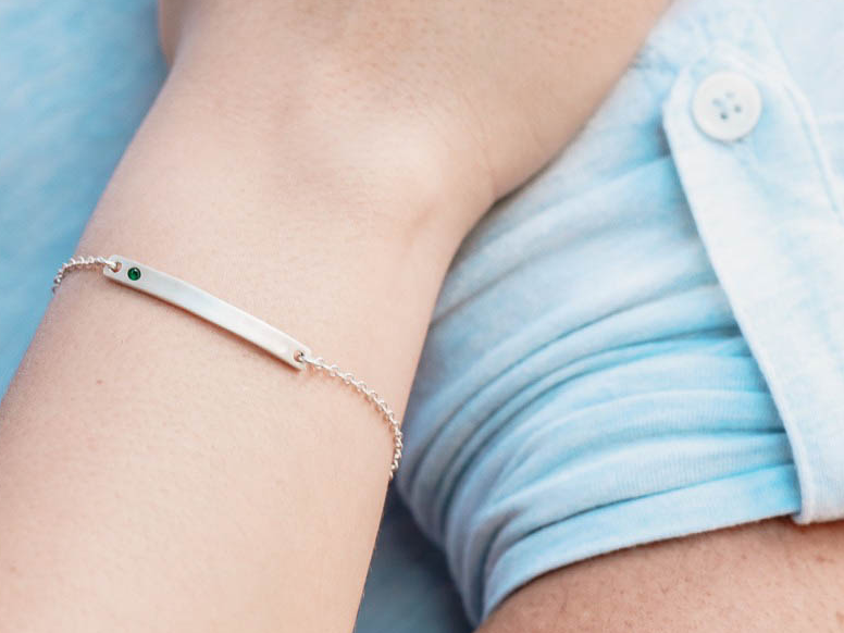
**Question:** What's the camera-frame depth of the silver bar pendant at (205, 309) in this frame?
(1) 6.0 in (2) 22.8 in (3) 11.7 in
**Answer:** 3

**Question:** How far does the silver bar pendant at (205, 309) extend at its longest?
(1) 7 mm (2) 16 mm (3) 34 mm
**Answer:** 3

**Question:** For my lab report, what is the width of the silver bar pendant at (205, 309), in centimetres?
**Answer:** 0.4 cm

